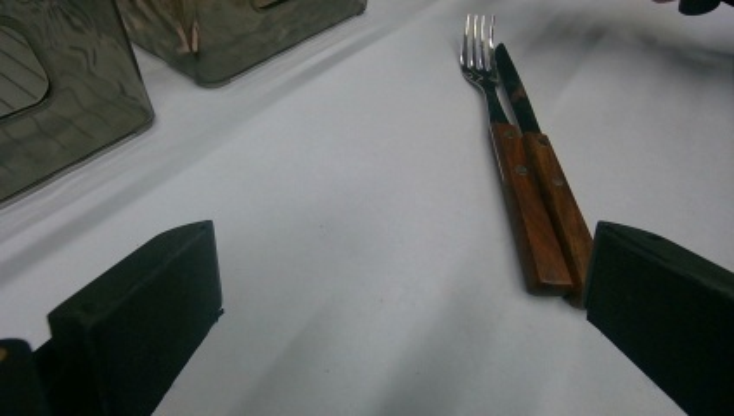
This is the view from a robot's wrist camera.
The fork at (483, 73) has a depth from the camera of 24.6 cm.
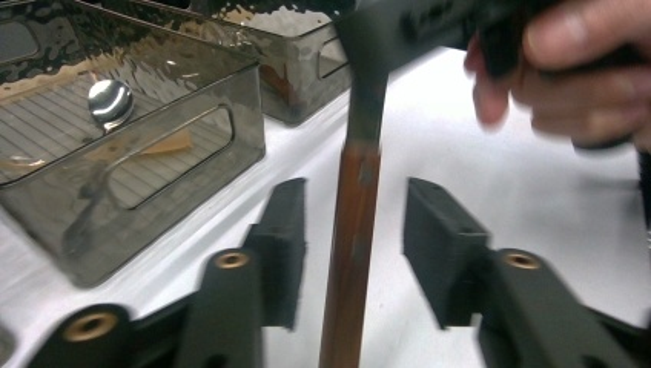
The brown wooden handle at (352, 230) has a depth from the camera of 8.7 cm.
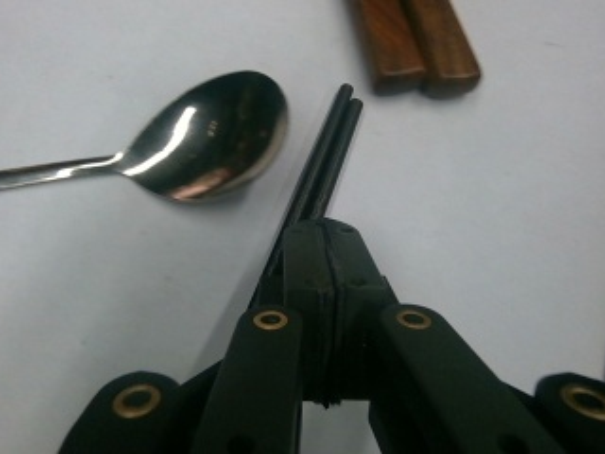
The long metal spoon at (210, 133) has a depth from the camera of 11.5 cm.
